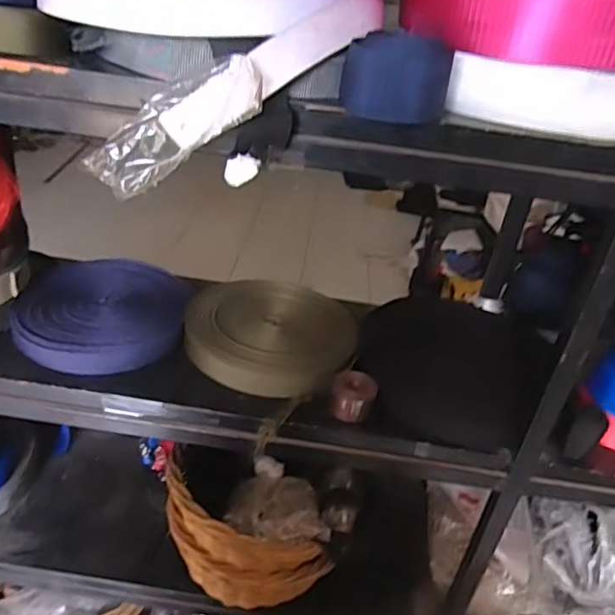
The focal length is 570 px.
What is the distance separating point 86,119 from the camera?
0.387 m

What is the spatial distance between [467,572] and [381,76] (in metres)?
0.486

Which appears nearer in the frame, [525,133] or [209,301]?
[525,133]

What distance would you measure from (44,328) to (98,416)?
101 millimetres

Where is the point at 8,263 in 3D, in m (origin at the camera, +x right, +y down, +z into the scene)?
(-0.283, -0.042, 0.532)

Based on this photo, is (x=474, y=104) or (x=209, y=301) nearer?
(x=474, y=104)

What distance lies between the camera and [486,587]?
2.083 ft

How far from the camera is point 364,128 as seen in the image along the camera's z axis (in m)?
0.358

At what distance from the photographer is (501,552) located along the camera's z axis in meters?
0.628

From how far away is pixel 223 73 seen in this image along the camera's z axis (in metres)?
0.330

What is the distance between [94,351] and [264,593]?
0.303 meters

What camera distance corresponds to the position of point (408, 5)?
397 millimetres

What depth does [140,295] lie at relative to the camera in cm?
59.3

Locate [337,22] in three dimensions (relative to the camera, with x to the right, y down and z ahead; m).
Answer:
(0.018, -0.175, 0.353)

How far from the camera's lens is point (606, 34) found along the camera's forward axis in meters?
0.358

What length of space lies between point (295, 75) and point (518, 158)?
0.495 feet

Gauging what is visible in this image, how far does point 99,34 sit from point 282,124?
0.142 m

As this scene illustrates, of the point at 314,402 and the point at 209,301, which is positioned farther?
the point at 209,301

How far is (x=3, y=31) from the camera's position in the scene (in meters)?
0.374

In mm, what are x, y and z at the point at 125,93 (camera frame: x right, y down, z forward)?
(-120, -141, 374)

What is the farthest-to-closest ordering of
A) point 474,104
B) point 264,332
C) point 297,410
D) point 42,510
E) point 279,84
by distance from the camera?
1. point 42,510
2. point 264,332
3. point 297,410
4. point 474,104
5. point 279,84

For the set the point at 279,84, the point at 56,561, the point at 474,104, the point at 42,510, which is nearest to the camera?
the point at 279,84

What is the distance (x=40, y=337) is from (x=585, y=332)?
18.00 inches
